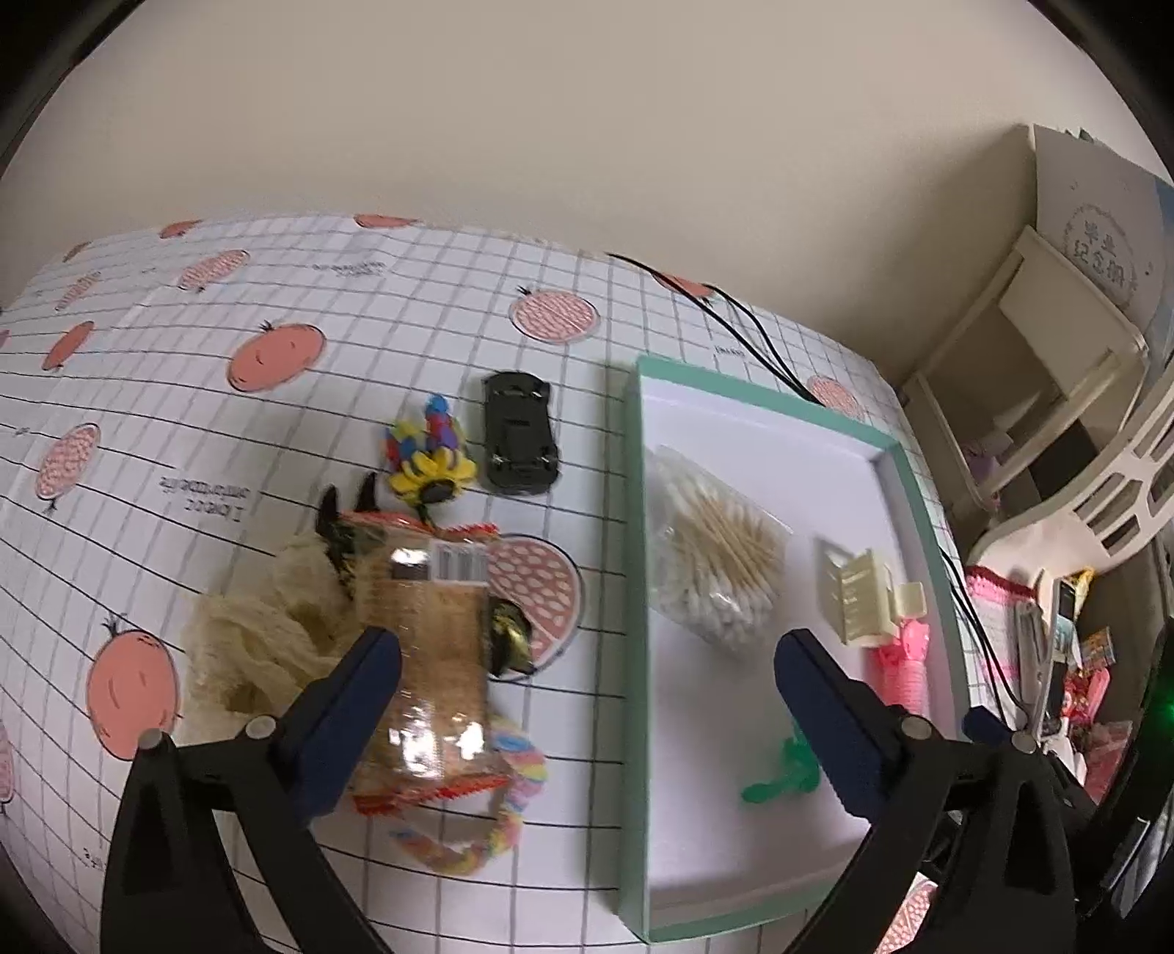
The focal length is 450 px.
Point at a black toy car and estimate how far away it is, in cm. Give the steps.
Location: (519, 442)
Opposite edges: (485, 432), (551, 432)
Span in the image = 551 - 485 = 66 px
True span ≈ 3.2 cm
Depth = focal length * true span / span in the image = 450 * 3.2 / 66 = 21.8 cm
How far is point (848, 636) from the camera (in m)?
0.22
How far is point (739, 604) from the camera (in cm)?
18.4
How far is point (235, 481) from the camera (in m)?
0.18
